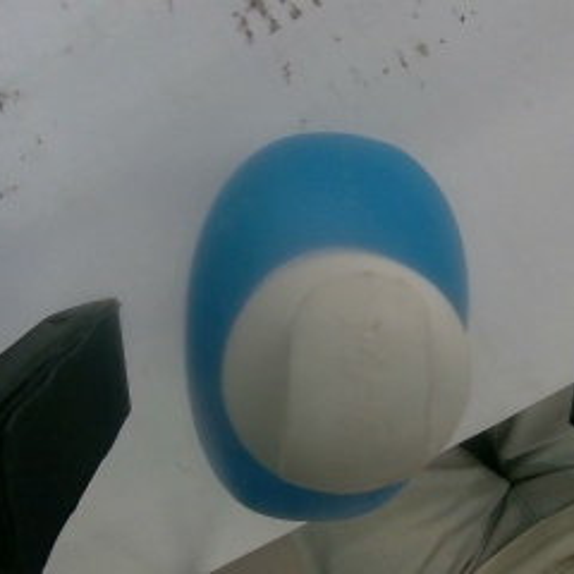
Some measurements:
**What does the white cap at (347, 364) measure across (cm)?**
The white cap at (347, 364): about 3.1 cm.

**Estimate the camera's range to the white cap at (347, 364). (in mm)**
Around 58 mm.

